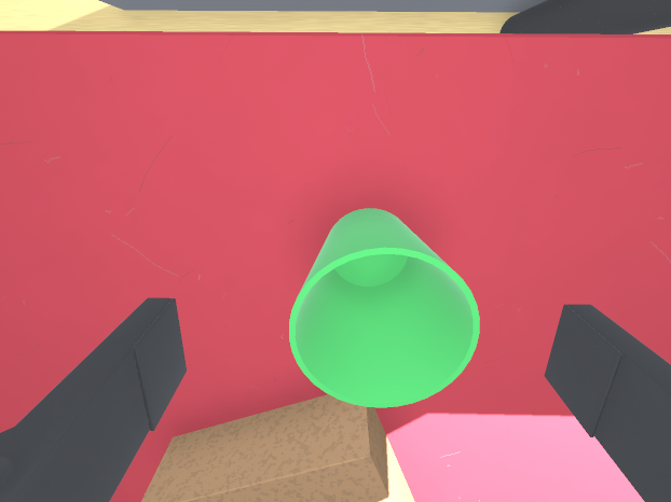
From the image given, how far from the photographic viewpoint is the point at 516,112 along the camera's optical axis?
0.236 metres

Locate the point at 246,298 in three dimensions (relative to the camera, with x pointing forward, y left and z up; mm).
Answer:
(290, 68, -36)

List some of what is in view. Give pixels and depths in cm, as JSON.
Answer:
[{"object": "cup", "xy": [382, 315], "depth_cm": 25.0}]

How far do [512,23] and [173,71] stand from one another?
852 mm

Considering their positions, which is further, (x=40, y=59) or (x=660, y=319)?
(x=660, y=319)

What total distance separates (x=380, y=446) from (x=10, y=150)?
0.335 metres

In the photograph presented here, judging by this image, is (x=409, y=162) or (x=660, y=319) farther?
(x=660, y=319)

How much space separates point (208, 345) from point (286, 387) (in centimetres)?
7.4

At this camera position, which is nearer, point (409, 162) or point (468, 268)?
point (409, 162)

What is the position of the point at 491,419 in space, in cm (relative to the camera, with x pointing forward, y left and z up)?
(33.3, -13.6, -14.7)

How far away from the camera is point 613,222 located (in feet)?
0.861

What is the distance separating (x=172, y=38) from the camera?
223 mm

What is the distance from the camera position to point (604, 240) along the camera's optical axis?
0.268 metres

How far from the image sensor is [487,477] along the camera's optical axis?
361mm

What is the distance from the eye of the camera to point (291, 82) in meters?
0.231

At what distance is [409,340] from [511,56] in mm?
178

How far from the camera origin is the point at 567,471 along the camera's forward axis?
356 millimetres

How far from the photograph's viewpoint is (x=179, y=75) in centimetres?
23.1
